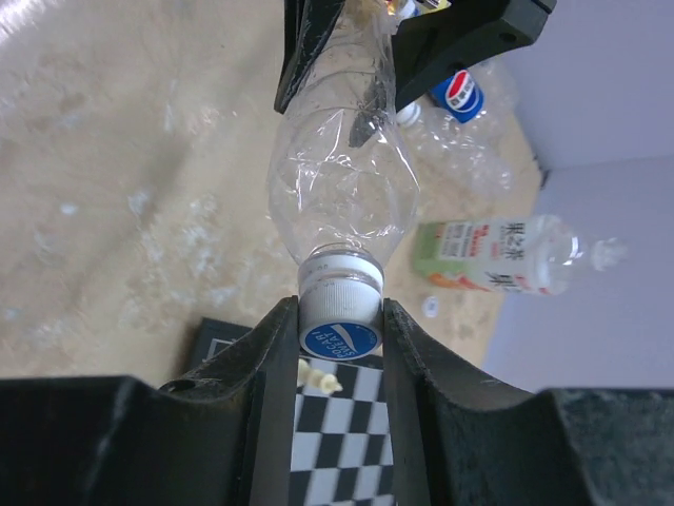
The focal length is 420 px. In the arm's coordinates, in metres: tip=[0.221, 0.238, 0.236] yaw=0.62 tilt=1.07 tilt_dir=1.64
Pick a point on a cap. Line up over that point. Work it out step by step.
Cap: at (340, 281)
Where the gripper would land: (341, 309)
Offset right in the picture ≈ -0.008 m
Offset up in the picture ≈ 0.011 m
Picture right, in the arm's axes = (cos(yaw), sin(yaw)) = (cos(0.62), sin(0.62)) = (0.814, 0.581)
Picture up, in the arm's axes = (-sin(yaw), cos(yaw)) = (-0.581, 0.814)
Move = offset right × picture right + offset up × picture up = -0.008 × (0.814, 0.581) + 0.011 × (-0.581, 0.814) = (-0.013, 0.004) m
New position = tip + move = (0.221, 0.238) + (-0.013, 0.004) = (0.208, 0.242) m
Length of the move = √((-0.013)² + 0.004²) = 0.014 m
Lined up to begin with (within 0.02 m)? 0.014 < 0.02, so yes
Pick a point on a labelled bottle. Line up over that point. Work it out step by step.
Labelled bottle: at (459, 155)
Where the gripper would land: (341, 309)
Offset right in the picture ≈ 0.381 m
Offset up in the picture ≈ 0.142 m
Picture right, in the arm's axes = (cos(yaw), sin(yaw)) = (cos(0.62), sin(0.62)) = (0.814, 0.581)
Picture up, in the arm's axes = (-sin(yaw), cos(yaw)) = (-0.581, 0.814)
Move = offset right × picture right + offset up × picture up = 0.381 × (0.814, 0.581) + 0.142 × (-0.581, 0.814) = (0.228, 0.337) m
New position = tip + move = (0.221, 0.238) + (0.228, 0.337) = (0.449, 0.575) m
Length of the move = √(0.228² + 0.337²) = 0.407 m
Lined up to begin with (within 0.02 m)? 0.407 ≥ 0.02, so no
